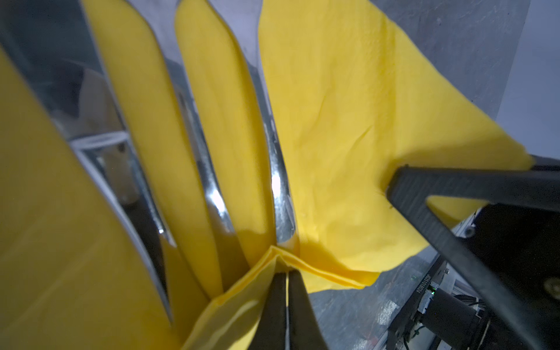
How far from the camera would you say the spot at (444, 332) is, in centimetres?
28.5 cm.
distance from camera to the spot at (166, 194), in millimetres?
60 mm.
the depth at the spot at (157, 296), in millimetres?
65 mm.
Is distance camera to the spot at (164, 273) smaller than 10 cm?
Yes.
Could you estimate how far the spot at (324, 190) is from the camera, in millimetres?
94 mm.
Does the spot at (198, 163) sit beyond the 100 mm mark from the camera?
No.
